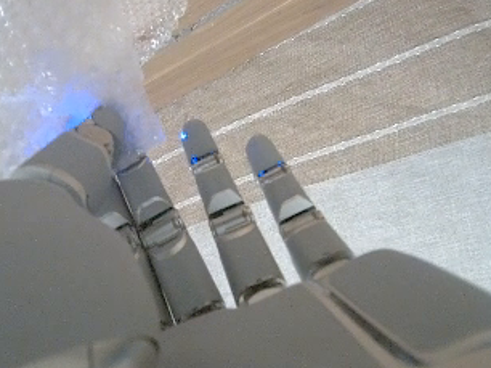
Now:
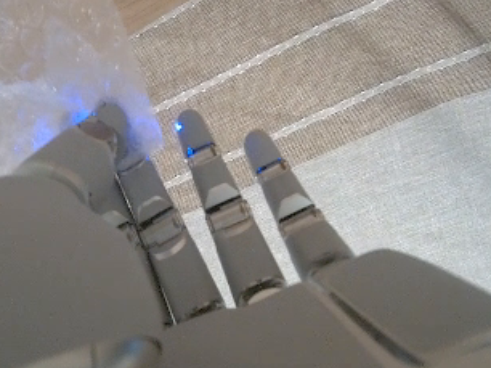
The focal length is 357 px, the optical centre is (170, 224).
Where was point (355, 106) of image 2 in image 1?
[488, 103]
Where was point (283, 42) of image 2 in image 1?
[422, 45]
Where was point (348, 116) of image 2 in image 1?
[481, 111]
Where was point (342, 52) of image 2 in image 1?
[481, 53]
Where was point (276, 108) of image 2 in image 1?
[408, 101]
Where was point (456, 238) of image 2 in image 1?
out of view
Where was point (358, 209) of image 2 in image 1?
[480, 196]
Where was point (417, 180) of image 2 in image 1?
out of view
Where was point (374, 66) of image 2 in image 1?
out of view
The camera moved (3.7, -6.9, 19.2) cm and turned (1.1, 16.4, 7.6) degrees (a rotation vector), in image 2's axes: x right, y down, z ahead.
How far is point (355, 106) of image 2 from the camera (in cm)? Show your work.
Match in image 1: (488, 103)
Lens distortion: small, but non-square pixels can throw off triangulation
Estimated depth ≈ 54.3 cm
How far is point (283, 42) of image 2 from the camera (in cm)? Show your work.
Match in image 1: (422, 45)
Lens distortion: small, but non-square pixels can throw off triangulation
Estimated depth ≈ 53.1 cm
